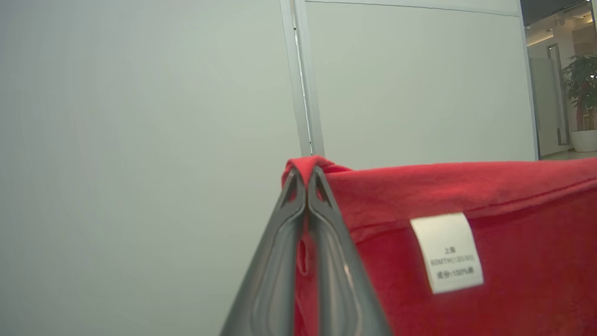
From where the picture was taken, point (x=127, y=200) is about 557 millimetres away.
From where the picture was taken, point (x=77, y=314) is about 510 millimetres away.
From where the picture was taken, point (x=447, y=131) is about 781 millimetres away.
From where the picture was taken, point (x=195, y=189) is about 600 millimetres away.
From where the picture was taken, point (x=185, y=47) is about 605 millimetres away.
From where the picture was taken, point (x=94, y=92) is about 551 millimetres away.
